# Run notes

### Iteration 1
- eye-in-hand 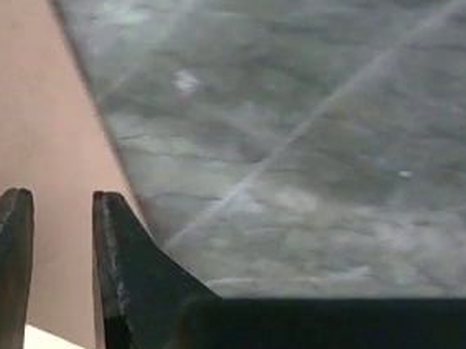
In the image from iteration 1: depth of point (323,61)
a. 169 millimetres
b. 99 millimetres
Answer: a.
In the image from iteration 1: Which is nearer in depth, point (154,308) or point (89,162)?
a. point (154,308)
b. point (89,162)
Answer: a.

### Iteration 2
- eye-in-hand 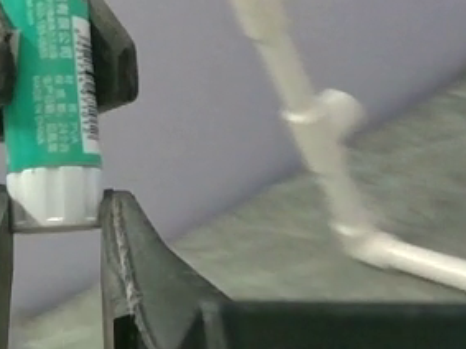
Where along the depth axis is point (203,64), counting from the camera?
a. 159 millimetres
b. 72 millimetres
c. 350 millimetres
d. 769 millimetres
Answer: d.
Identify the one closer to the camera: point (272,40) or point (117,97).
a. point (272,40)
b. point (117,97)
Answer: b.
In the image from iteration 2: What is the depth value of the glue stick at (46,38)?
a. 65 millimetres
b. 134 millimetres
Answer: b.
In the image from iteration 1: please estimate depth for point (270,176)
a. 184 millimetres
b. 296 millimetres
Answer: a.
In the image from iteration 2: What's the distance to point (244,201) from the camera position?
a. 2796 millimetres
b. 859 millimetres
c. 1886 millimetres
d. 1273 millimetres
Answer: b.
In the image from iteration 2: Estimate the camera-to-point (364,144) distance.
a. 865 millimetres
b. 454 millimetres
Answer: a.
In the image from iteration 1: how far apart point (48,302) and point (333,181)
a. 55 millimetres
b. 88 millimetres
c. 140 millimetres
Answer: b.
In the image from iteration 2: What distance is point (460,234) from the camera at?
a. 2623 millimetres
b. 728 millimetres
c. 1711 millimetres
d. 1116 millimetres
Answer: b.
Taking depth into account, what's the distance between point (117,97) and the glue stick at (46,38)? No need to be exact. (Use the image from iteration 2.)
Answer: 19 millimetres
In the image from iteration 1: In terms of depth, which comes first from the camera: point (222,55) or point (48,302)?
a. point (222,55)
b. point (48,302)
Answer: a.
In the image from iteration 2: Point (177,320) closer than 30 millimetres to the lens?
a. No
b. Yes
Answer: a.
